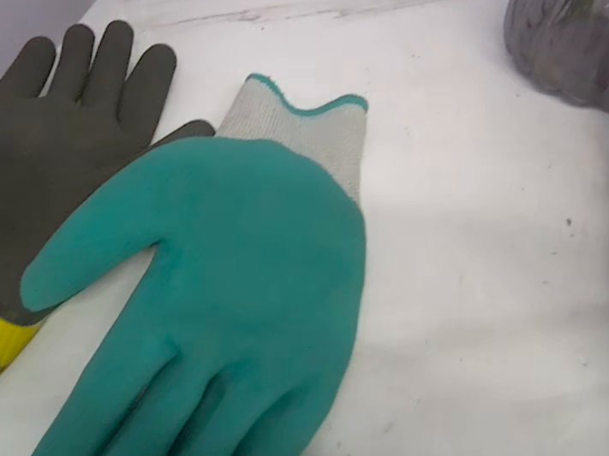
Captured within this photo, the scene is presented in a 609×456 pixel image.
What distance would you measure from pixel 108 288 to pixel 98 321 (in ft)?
0.046

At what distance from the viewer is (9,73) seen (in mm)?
291

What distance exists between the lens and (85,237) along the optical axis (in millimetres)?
212

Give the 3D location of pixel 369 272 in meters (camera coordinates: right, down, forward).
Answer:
(0.024, 0.016, 0.246)

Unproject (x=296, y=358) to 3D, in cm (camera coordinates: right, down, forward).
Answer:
(-0.5, 4.2, 20.9)

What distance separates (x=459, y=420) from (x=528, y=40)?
0.610 feet

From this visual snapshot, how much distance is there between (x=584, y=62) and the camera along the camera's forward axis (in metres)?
0.289

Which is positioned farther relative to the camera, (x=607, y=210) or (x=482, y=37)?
(x=482, y=37)

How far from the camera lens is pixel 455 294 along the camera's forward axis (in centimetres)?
24.0

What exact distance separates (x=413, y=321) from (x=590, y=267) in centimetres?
7.5

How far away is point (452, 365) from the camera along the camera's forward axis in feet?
0.726

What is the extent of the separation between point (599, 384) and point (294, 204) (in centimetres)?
12.0

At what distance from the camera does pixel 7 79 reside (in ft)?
0.943

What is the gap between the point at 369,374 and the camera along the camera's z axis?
0.717 ft

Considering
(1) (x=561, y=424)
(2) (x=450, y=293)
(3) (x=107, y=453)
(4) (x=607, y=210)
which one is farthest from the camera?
(4) (x=607, y=210)

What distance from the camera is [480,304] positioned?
238 mm

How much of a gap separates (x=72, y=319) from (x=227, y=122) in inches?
4.52

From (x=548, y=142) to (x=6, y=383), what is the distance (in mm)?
261

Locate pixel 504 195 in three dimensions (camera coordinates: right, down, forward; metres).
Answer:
(0.086, -0.015, 0.273)

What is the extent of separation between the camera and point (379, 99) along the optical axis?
31.7 cm

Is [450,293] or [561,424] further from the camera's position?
[450,293]

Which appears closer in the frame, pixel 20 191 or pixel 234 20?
pixel 20 191

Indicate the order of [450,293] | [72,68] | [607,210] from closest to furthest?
[450,293] < [607,210] < [72,68]
